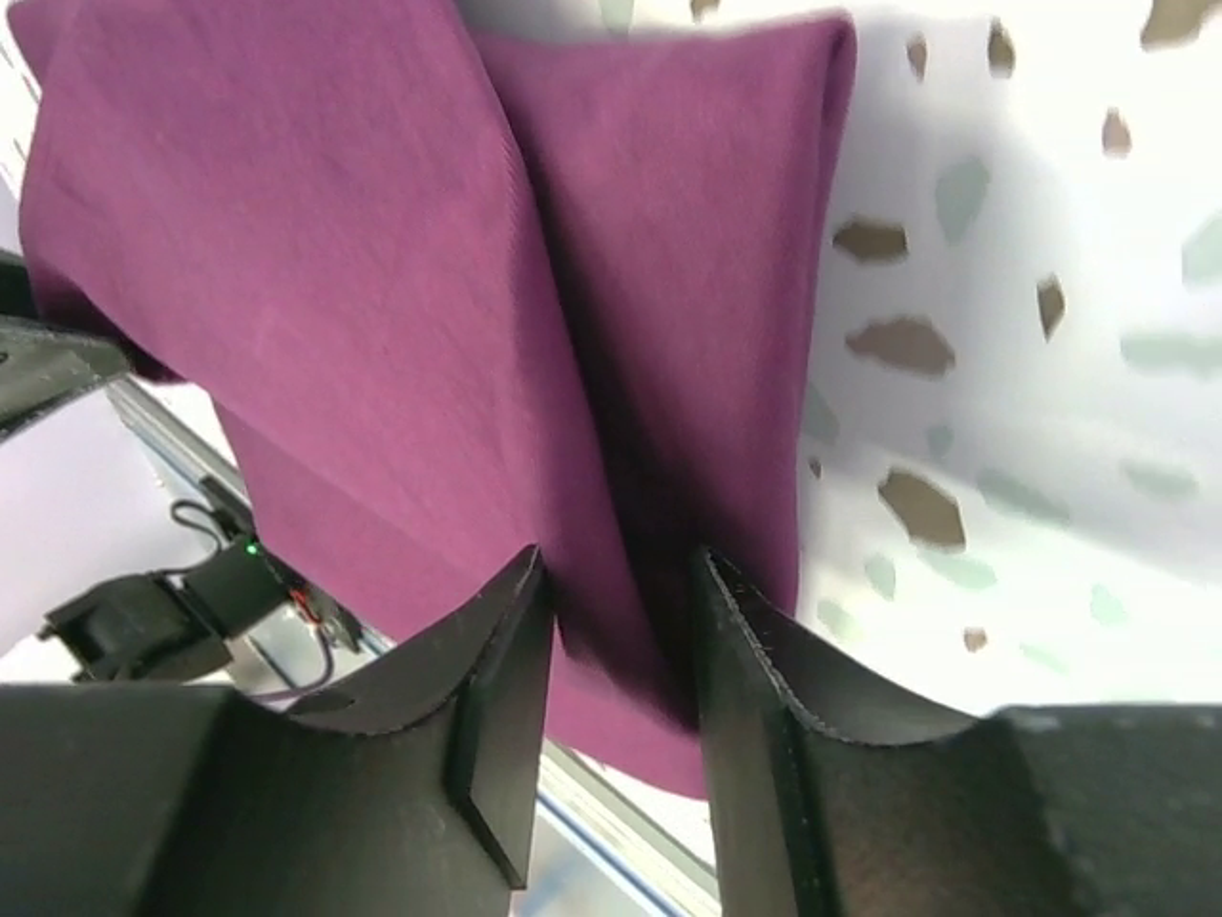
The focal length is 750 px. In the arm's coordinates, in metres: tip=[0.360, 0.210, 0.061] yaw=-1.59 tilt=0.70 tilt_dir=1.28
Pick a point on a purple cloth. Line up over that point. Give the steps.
Purple cloth: at (482, 285)
Going straight down, the gripper lands at: (619, 560)
Gap right in the image ≈ -0.035 m
Gap up in the image ≈ 0.047 m
Image right, in the arm's axes = (cos(yaw), sin(yaw)) = (cos(-1.59), sin(-1.59)) = (-0.019, -1.000)
Image up, in the arm's axes = (-sin(yaw), cos(yaw)) = (1.000, -0.019)
Move = gap right × image right + gap up × image up = -0.035 × (-0.019, -1.000) + 0.047 × (1.000, -0.019) = (0.048, 0.034) m
New position = tip + move = (0.360, 0.210) + (0.048, 0.034) = (0.408, 0.244) m
Distance to move = √(0.048² + 0.034²) = 0.059 m
Lined up already (within 0.02 m)? 0.059 ≥ 0.02, so no
